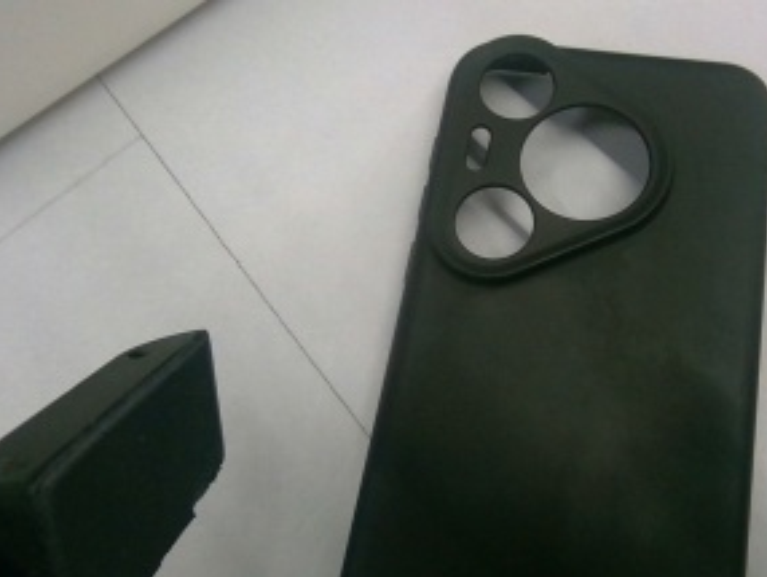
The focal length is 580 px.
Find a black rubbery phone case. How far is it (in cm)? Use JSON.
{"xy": [553, 511], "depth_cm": 11.8}
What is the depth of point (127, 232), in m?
0.151
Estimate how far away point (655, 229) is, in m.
0.132
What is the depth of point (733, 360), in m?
0.123
